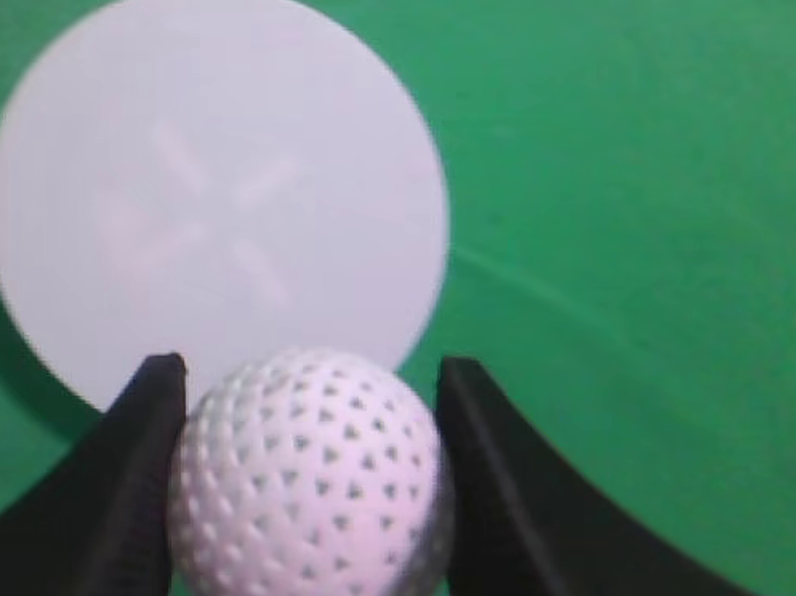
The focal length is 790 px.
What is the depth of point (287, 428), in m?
0.10
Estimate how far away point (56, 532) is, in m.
0.07
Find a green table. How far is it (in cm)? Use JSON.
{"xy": [625, 96], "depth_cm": 20.0}
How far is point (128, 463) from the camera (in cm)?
8.6
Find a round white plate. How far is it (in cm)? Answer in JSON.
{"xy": [215, 188], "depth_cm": 20.7}
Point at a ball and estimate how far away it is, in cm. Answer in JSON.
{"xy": [313, 491], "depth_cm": 9.2}
